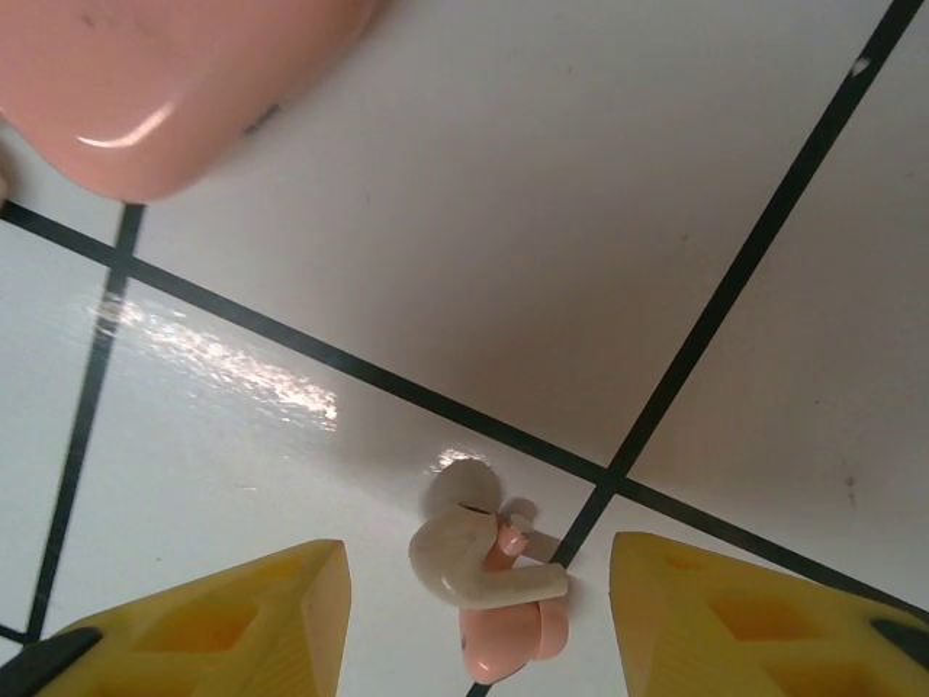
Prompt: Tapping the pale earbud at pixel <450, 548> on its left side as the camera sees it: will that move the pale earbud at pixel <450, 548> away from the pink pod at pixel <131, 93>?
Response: yes

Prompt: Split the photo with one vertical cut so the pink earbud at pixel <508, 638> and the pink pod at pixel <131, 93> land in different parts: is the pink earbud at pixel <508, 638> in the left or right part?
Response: right

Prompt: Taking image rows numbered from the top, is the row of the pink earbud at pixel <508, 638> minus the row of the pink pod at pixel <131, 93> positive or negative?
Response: positive

